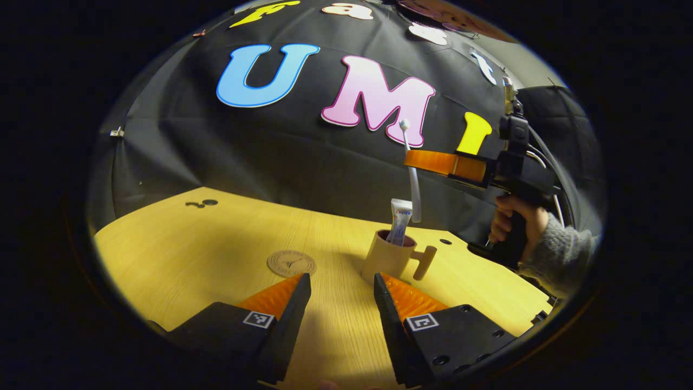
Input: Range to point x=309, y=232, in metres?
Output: About 0.444 m
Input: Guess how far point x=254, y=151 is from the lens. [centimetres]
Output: About 48.0 cm
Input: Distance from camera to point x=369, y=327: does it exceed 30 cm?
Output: No
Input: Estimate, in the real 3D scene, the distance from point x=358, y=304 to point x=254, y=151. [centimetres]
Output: About 53.9 cm
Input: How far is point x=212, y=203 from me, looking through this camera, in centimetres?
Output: About 41.0 cm
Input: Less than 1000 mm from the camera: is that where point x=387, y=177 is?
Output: Yes
